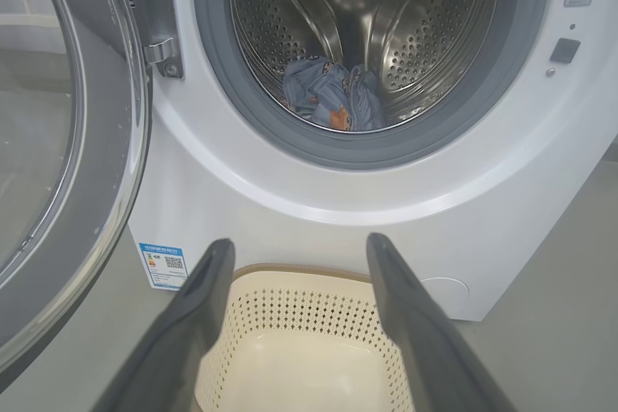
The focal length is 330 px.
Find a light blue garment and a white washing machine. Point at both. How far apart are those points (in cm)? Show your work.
Light blue garment: pixel (329, 91), depth ≈ 50.7 cm
White washing machine: pixel (490, 32), depth ≈ 32.5 cm
Difference in the image plane ≈ 14.9 cm
Depth difference = 50.7 - 32.5 = 18.2 cm
Straight-line distance = √(difference in the image plane² + depth difference²) = √(14.9² + 18.2²) = 23.5 cm
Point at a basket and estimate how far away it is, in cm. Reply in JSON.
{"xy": [302, 378], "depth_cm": 48.0}
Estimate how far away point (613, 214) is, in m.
0.88
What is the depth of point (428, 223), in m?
0.42
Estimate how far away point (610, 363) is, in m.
0.52
